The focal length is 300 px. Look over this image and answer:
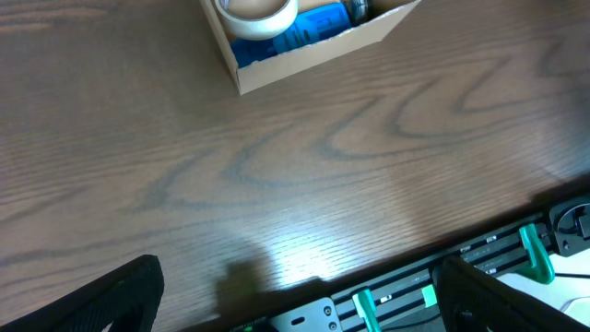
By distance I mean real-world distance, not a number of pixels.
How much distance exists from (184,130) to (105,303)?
0.301m

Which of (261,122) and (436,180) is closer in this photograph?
(261,122)

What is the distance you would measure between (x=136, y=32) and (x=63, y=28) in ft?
0.256

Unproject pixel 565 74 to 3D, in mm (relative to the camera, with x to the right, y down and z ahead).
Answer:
(376, -131, 416)

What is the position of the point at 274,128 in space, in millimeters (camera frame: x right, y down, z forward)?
(-28, -47, 362)

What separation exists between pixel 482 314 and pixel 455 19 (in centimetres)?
42.9

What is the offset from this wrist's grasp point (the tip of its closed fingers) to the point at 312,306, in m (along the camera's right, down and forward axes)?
(0.017, 0.124, 0.243)

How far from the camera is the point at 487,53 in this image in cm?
40.0

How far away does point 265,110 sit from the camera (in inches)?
14.19

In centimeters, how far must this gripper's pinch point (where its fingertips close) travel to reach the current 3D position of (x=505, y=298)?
5.6

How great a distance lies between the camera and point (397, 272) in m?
0.363

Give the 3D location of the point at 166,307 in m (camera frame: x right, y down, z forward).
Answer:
(-0.152, 0.162, 0.343)

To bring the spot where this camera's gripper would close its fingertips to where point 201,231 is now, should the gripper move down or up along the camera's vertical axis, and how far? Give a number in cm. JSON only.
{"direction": "down", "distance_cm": 4.2}

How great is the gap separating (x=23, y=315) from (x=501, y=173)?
60.0 cm

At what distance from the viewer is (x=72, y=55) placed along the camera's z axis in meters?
0.332

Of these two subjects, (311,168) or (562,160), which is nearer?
(311,168)

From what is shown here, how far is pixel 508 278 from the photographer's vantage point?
396 millimetres

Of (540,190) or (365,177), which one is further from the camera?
(540,190)

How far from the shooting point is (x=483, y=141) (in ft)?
1.308

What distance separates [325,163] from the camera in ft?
1.213

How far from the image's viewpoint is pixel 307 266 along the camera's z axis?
1.200 ft

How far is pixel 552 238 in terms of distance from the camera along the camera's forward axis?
38.5 centimetres

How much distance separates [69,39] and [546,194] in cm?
63.3

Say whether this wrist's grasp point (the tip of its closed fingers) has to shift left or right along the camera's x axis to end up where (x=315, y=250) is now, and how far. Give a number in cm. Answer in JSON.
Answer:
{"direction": "right", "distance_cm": 2.3}

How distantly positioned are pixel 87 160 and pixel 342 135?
0.297 metres
